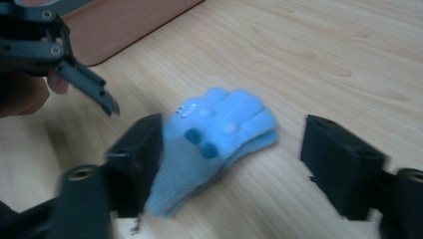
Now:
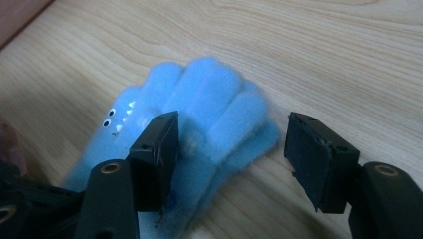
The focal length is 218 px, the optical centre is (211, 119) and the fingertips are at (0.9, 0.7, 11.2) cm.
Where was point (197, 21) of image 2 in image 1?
[238, 66]
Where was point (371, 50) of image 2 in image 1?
[339, 101]
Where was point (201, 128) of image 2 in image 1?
[236, 123]
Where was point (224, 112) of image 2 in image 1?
[251, 118]
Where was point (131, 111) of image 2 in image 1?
[192, 108]
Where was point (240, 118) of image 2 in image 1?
[260, 123]
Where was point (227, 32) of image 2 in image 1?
[257, 76]
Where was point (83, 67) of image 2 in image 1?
[161, 79]
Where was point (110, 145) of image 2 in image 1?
[177, 122]
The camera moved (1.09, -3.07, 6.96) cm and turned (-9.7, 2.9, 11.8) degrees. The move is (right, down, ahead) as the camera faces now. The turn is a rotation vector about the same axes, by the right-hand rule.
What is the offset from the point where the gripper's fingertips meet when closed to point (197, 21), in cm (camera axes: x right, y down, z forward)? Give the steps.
Match in image 1: (238, 66)
Lens distortion: small, but the shift is too small to rely on once the turn is undone
Depth by eye ≈ 15.7 cm
Right of the camera = (x - centre x) × depth / focal length = (197 - 211) × 15.7 / 218 = -1.0 cm
Down from the camera = (y - centre y) × depth / focal length = (21 - 119) × 15.7 / 218 = -7.1 cm
From the fingertips = (right, down, depth) - fingertips = (-1.0, -7.1, 15.7) - (0.9, 0.7, 11.2) = (-1.9, -7.8, 4.5) cm
If I closed now, would that point be between the fingertips? no
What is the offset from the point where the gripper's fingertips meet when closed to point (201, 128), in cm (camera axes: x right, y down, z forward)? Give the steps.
Match in image 1: (236, 123)
Lens distortion: small
With the camera's turn undone = (236, 123) rotated by (9.7, -2.9, -11.8) degrees = (222, 82)
Parallax in y = 82 - 128 = -46 px
Pixels from centre = 82 - 119 = -37 px
Depth = (focal length × move down - pixels from centre × move ahead) / parallax = (218 × (-3.07) - (-37) × 6.96) / (-46) = (-669.26 - (-257.52)) / (-46) = -411.74 / (-46) = 9.0 cm
Right of the camera = (x - centre x) × depth / focal length = (201 - 211) × 9.0 / 218 = -0.4 cm
Down from the camera = (y - centre y) × depth / focal length = (128 - 119) × 9.0 / 218 = 0.4 cm
From the fingertips = (right, down, depth) - fingertips = (-0.4, 0.4, 9.0) - (0.9, 0.7, 11.2) = (-1.3, -0.3, -2.2) cm
If I closed now, would that point be between the fingertips? yes
